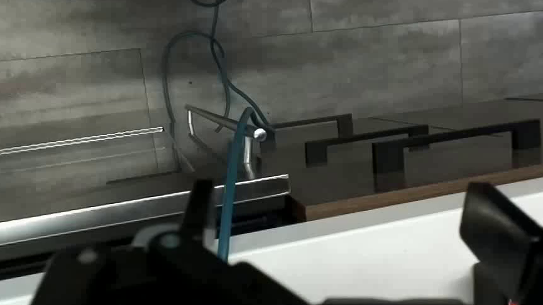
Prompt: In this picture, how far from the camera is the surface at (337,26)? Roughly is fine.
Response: 127 cm

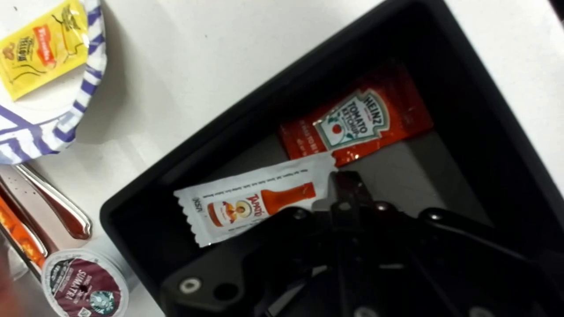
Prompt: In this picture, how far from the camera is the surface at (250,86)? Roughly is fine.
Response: 18 cm

